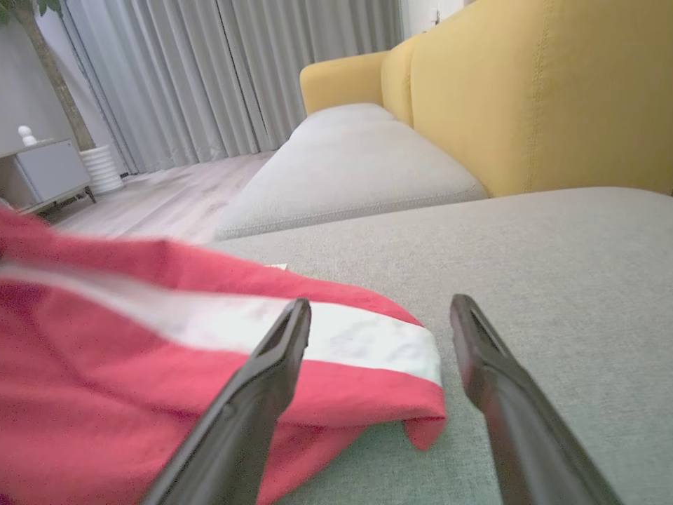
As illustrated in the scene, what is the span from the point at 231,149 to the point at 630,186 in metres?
3.716

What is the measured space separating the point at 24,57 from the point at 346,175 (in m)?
3.482

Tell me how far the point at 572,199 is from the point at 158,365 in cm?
47.6

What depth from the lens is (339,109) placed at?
7.836 feet

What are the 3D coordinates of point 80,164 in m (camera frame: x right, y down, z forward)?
(-1.892, -0.648, 2.808)

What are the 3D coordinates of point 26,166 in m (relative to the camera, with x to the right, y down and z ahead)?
(-1.937, -0.535, 2.371)

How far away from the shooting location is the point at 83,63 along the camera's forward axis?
3.487 meters

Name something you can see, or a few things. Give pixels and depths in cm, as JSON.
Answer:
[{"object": "yellow backrest", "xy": [557, 92], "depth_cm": 51.6}]

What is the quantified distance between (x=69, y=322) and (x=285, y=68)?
3.746 metres

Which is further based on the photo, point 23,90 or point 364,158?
point 23,90

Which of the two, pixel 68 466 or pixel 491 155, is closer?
pixel 68 466

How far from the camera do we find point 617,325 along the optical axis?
0.210m

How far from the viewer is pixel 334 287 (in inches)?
8.64

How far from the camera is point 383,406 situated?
0.515ft

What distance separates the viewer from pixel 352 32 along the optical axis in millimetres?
3338

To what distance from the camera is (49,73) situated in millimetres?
2872

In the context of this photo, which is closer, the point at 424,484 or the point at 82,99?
the point at 424,484

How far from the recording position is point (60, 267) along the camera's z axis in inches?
8.21
